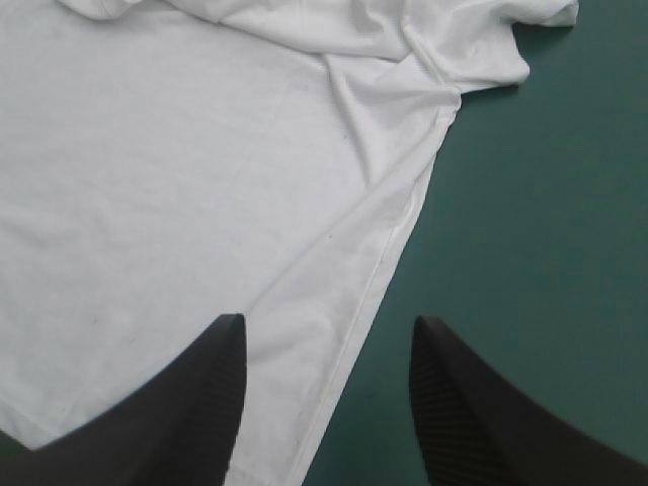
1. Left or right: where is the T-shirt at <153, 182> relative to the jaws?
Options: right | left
left
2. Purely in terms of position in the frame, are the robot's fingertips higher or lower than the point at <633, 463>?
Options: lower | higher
higher
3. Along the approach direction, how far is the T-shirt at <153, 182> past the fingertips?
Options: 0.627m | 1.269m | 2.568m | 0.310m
0.310m
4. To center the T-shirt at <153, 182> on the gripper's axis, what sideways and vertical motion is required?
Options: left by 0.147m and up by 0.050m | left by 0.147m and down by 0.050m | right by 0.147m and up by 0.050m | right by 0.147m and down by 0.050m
left by 0.147m and down by 0.050m
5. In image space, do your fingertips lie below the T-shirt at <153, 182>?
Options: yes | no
yes
